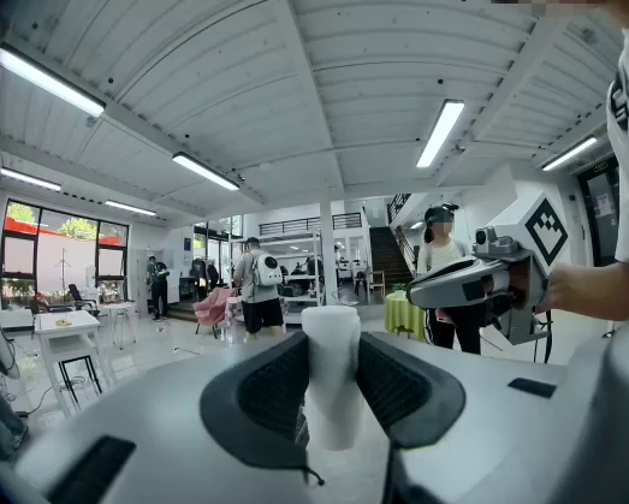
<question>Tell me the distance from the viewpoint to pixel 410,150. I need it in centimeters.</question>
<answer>~237cm</answer>
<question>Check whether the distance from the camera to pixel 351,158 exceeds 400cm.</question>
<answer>No</answer>
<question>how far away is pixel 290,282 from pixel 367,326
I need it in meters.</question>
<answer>~1.73m</answer>
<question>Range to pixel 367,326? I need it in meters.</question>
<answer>~3.07m</answer>
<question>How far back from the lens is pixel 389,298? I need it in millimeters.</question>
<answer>~2109mm</answer>
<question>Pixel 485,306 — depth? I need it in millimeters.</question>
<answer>~158mm</answer>
